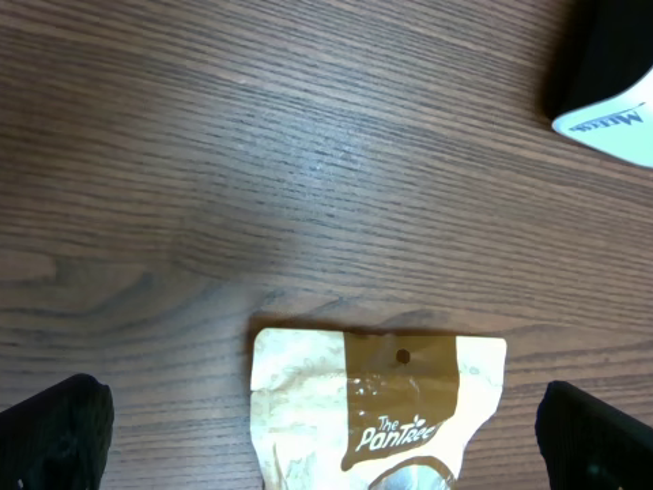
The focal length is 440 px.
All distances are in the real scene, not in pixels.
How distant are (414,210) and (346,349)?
0.08m

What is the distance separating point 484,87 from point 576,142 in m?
0.07

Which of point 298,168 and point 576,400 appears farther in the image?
point 298,168

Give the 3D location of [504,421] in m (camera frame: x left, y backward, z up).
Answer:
(-0.112, -0.278, -0.111)

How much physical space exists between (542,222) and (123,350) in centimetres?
23.0

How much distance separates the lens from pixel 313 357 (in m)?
0.20

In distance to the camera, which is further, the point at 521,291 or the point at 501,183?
the point at 521,291

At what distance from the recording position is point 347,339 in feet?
0.71

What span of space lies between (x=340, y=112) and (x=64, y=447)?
169 mm

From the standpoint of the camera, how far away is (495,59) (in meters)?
0.22

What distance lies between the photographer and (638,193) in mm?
266

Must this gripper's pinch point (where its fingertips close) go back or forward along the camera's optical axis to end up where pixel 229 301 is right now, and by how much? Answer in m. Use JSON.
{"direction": "forward", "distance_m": 0.117}

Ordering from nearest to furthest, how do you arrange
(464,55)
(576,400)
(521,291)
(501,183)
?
(576,400)
(464,55)
(501,183)
(521,291)

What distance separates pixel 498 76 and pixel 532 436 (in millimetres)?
224

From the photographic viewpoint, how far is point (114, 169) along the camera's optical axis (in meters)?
0.18

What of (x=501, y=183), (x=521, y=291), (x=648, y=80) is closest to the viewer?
(x=648, y=80)

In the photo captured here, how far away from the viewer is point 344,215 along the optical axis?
8.58 inches

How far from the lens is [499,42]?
220 mm

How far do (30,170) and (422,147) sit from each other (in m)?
0.17

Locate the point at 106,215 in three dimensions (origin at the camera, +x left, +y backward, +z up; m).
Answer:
(0.095, -0.188, 0.013)

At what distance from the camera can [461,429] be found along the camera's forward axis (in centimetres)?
25.0

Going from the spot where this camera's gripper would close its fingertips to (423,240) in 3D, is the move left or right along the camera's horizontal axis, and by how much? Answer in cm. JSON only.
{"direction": "right", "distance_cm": 5.4}

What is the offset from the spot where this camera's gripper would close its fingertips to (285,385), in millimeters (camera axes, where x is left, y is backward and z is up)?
(16, -103, -29)

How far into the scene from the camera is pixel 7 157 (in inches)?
6.82

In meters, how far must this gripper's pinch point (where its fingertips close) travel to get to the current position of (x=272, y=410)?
0.11

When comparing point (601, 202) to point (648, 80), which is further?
point (601, 202)

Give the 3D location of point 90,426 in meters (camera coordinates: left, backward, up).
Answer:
(0.049, -0.090, -0.038)
